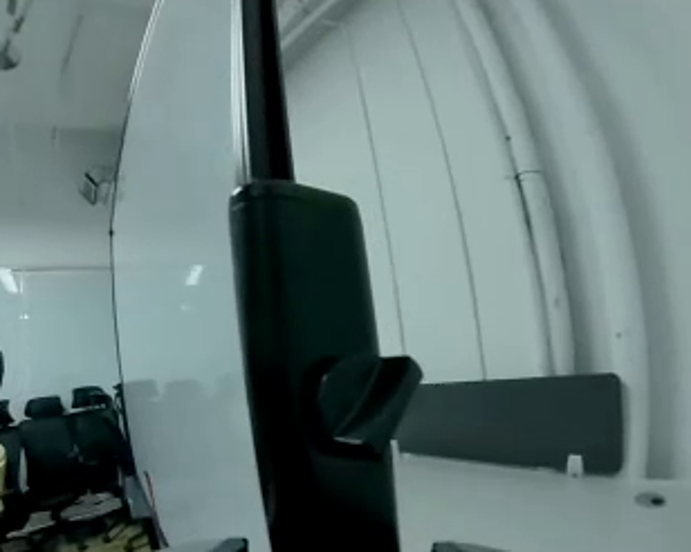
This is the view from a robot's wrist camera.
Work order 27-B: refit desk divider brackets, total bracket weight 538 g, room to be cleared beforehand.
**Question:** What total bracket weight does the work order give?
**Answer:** The work order gives a total bracket weight of 538 g.

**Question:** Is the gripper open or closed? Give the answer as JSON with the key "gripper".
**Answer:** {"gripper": "open"}

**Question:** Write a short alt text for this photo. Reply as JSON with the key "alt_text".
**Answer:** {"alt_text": "A black post with a knob in front of a glossy white panel, with dark office chairs to the left and a grey desk divider to the right"}

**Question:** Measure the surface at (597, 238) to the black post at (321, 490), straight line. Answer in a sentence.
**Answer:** The distance of the surface at (597, 238) from the black post at (321, 490) is about 90 cm.

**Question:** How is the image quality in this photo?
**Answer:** The picture is somewhat soft and blurry, with a cool greenish tint.

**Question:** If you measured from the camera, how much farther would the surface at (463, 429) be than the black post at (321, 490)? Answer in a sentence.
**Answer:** From the camera, the surface at (463, 429) is more distant than the black post at (321, 490) by 81 cm.

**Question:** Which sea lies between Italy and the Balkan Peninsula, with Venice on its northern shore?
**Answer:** The Adriatic Sea

